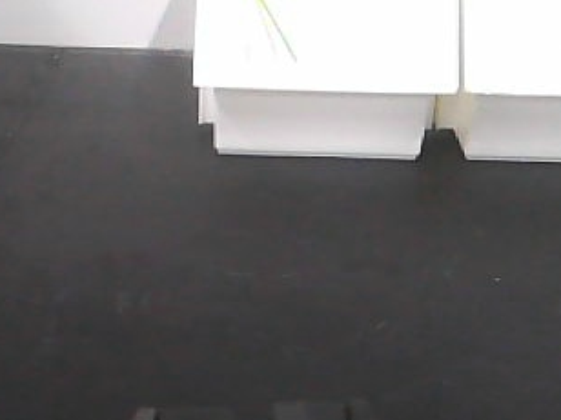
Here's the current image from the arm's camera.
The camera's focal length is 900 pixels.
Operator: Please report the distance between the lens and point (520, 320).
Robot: ~0.425 m
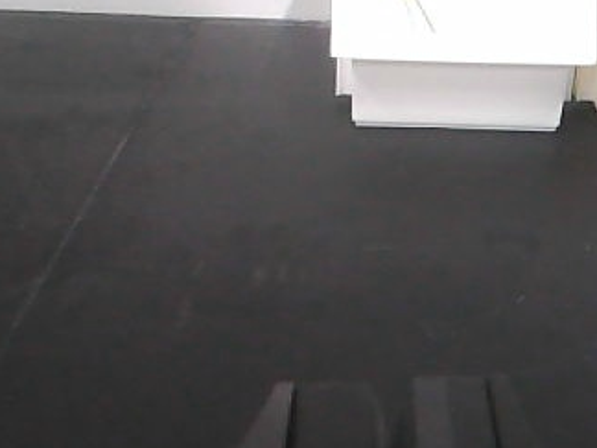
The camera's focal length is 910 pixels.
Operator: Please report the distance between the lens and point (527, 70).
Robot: ~0.534 m
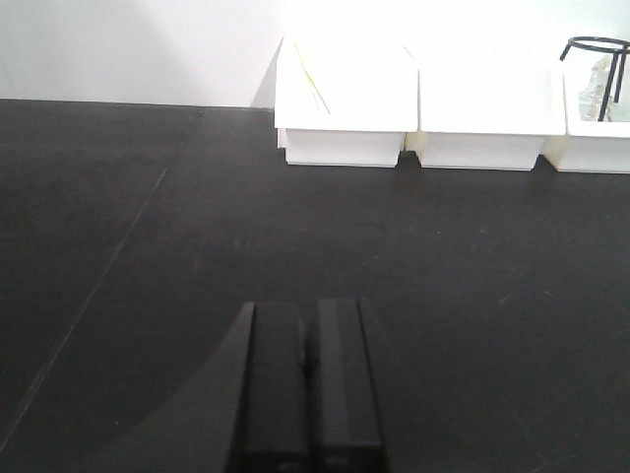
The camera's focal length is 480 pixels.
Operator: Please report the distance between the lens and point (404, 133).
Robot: ~0.549 m
